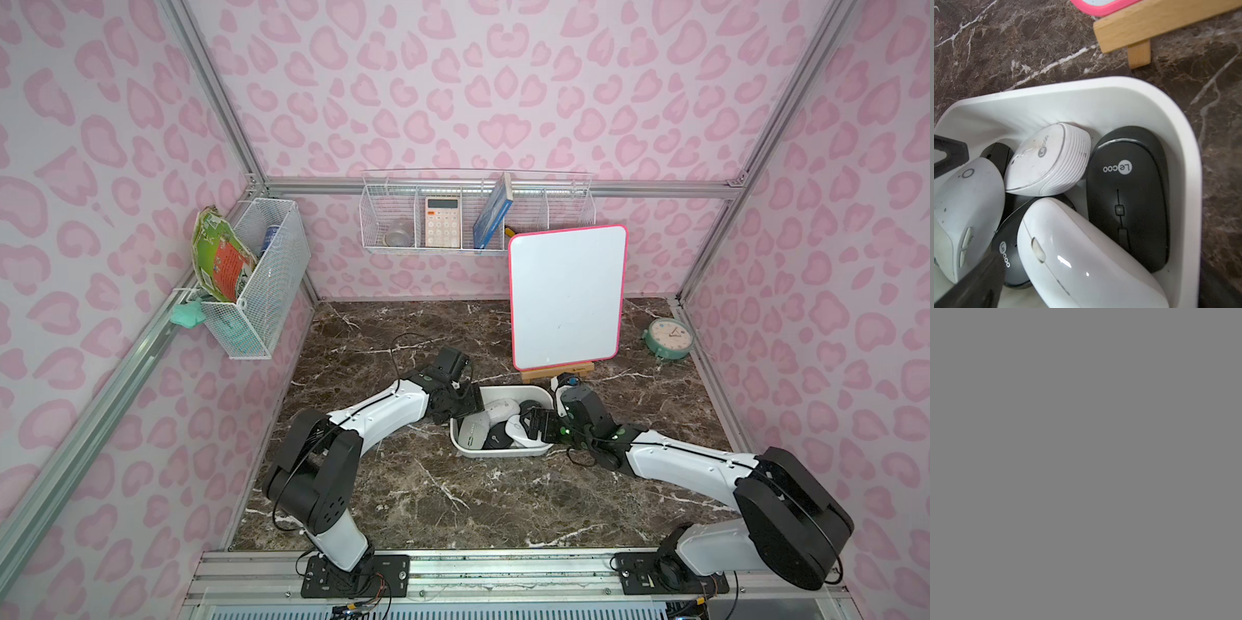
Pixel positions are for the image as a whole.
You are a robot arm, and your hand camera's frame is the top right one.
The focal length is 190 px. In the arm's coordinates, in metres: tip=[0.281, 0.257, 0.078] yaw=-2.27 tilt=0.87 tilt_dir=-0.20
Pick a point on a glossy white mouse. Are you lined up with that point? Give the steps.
Glossy white mouse: pixel (1084, 264)
Spot straight below the gripper: (1091, 263)
Gap right in the picture ≈ -0.004 m
Gap up in the picture ≈ 0.000 m
Picture right, in the arm's axes = (cos(yaw), sin(yaw)) = (cos(-2.27), sin(-2.27)) = (-0.644, -0.765)
Picture up, in the arm's axes = (-sin(yaw), cos(yaw)) = (0.765, -0.644)
Move = gap right × picture right + gap up × picture up = -0.004 × (-0.644, -0.765) + 0.000 × (0.765, -0.644) = (0.003, 0.003) m
Target = tip + move = (0.281, 0.257) + (0.003, 0.003) = (0.284, 0.260) m
Length of the move = √(0.003² + 0.003²) = 0.004 m
Lined up (within 0.02 m)? 0.004 < 0.02, so yes
